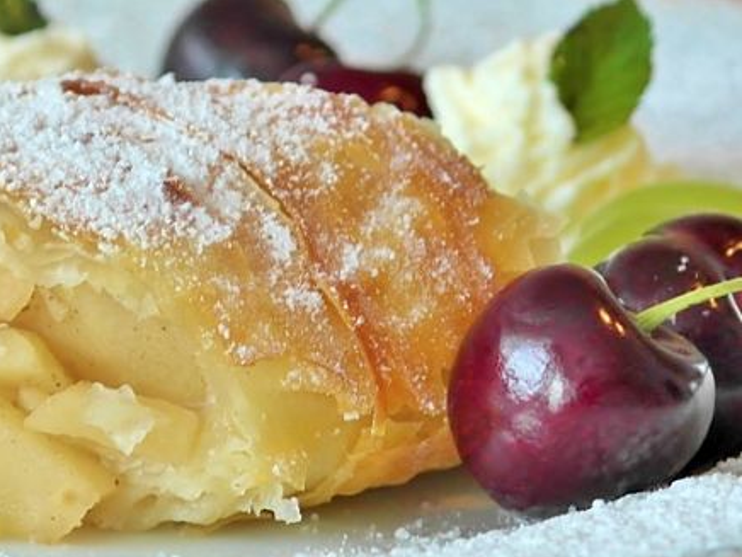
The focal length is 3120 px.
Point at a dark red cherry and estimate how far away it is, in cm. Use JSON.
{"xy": [572, 396], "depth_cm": 27.6}
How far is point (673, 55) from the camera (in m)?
0.43
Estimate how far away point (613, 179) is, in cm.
37.7
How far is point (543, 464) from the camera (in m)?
0.28
